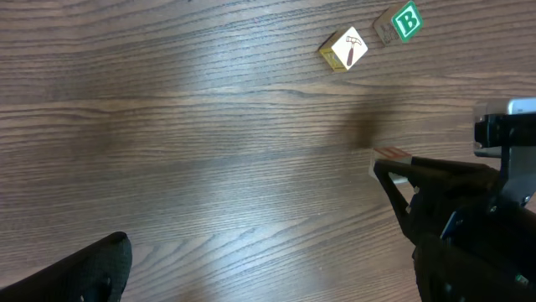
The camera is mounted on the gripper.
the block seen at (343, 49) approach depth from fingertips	211 mm
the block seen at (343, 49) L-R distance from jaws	73 mm to the right
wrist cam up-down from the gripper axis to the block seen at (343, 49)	45 mm up
